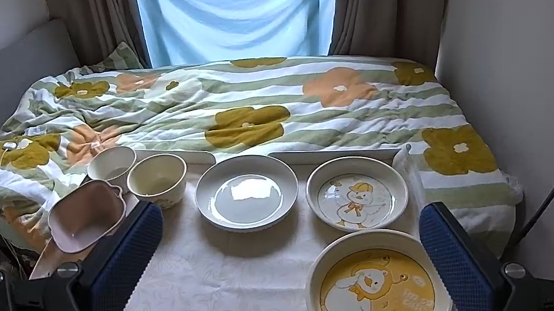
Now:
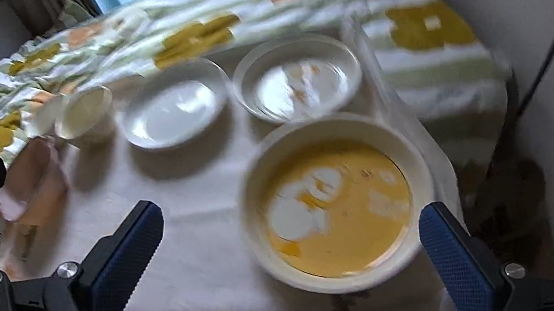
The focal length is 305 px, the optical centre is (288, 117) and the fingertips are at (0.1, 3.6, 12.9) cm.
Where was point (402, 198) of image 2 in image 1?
[428, 297]
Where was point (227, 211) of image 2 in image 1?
[288, 292]
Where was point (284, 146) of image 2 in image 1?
[344, 248]
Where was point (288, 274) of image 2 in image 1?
out of view
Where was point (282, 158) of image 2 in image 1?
[341, 258]
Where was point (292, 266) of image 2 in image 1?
out of view
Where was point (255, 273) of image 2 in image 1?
out of view
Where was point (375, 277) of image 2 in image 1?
out of view
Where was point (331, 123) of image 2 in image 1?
[380, 236]
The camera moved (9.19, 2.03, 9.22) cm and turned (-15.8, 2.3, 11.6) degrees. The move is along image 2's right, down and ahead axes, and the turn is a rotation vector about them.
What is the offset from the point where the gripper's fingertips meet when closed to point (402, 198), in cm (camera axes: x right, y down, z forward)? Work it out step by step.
Match in image 1: (428, 297)
Lens distortion: too large to triangulate
Depth ≈ 29.5 cm
Right of the camera ≈ 11.9 cm
Down from the camera ≈ 8.5 cm
From the fingertips = (right, down, depth) − fingertips = (11.9, 8.5, 29.5) − (0.1, 3.6, 12.9) = (11.8, 4.9, 16.6) cm
Between the fingers? no
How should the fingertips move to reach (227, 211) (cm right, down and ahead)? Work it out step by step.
Match in image 1: (288, 292)
Lens distortion: too large to triangulate
Depth ≈ 32.9 cm
Right of the camera ≈ -6.9 cm
Down from the camera ≈ 10.6 cm
From the fingertips = (right, down, depth) − fingertips = (-6.9, 10.6, 32.9) − (0.1, 3.6, 12.9) = (-7.0, 7.0, 20.0) cm
Between the fingers? no
